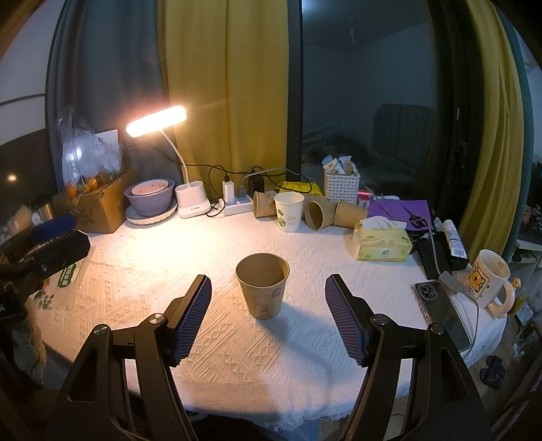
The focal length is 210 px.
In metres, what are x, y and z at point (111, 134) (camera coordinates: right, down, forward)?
(-0.522, -0.291, 0.502)

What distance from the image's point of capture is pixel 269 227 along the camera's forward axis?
53.3cm

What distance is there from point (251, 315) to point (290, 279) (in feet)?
0.34

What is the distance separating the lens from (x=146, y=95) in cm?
48.3

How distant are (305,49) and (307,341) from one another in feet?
2.50

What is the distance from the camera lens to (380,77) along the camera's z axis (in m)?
0.58

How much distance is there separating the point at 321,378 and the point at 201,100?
26.32 inches

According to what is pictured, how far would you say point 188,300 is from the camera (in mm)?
87

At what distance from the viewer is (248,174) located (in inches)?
24.11

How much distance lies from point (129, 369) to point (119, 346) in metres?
0.24

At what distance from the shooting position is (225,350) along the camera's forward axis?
0.24 meters

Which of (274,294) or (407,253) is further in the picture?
(407,253)

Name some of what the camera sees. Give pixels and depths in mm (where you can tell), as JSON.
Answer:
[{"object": "tissue box", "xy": [380, 243], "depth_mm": 373}, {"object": "brown paper cup", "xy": [262, 286]}, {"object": "phone", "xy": [444, 313]}, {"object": "purple bowl", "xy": [148, 198], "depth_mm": 506}, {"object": "lit desk lamp", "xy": [156, 120], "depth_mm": 382}, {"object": "white cup", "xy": [289, 210], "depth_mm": 478}]

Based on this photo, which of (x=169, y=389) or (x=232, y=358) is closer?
(x=169, y=389)

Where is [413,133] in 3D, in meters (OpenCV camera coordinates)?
(0.664, -0.408, 0.721)

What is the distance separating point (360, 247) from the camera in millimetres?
384

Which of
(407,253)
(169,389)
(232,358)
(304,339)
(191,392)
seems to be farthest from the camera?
(407,253)

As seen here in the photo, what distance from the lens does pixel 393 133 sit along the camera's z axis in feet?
2.31
